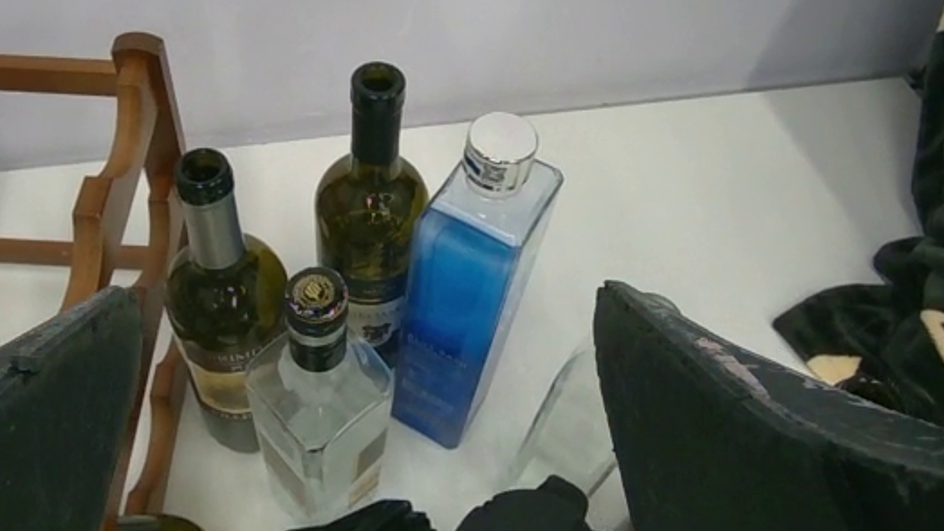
Operator: If you packed items into a bag while scanning the picture left to right, would the blue bottle at (482, 224) go in after the olive-green wine bottle at (226, 279)?
Robot: Yes
Operator: Suppose someone mistakenly exchanged the positions of the blue bottle at (482, 224) and the olive-green wine bottle at (226, 279). Would the blue bottle at (482, 224) end up on the left or right of the olive-green wine bottle at (226, 279) from this camera's view?
Robot: Left
